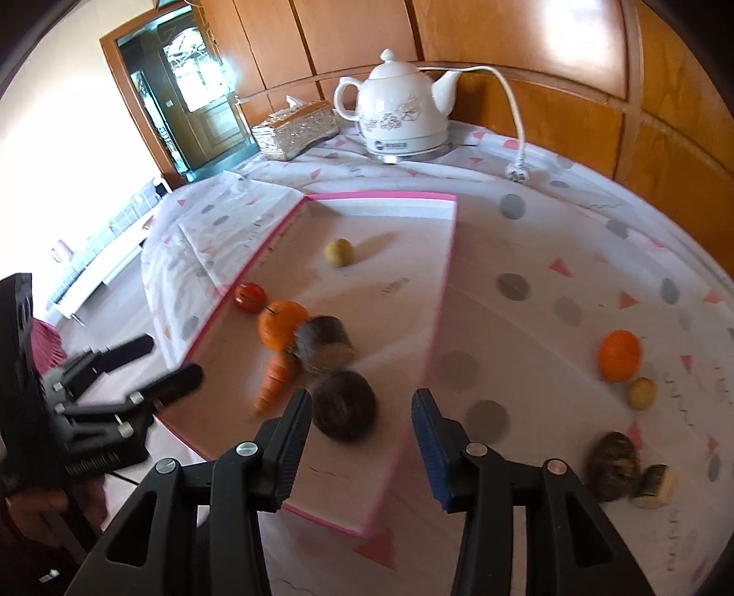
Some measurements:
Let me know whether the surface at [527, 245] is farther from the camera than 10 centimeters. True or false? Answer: true
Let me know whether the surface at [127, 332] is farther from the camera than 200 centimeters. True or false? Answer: false
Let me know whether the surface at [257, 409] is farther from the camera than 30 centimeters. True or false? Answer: false
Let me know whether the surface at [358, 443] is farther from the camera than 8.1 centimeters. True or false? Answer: true
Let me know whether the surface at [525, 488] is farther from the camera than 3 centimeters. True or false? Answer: true
